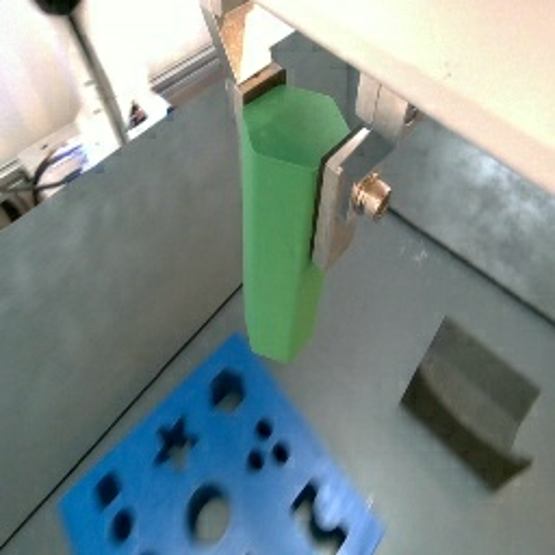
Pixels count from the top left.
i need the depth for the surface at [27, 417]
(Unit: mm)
366
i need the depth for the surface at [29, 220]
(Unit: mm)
367
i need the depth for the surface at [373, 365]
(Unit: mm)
457
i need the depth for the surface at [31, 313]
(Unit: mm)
371
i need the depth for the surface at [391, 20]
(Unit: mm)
77
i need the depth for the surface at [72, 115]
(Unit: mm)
827
